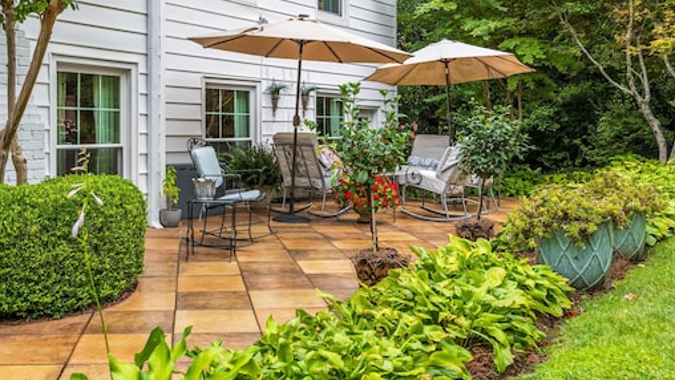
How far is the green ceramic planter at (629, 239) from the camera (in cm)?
425.4
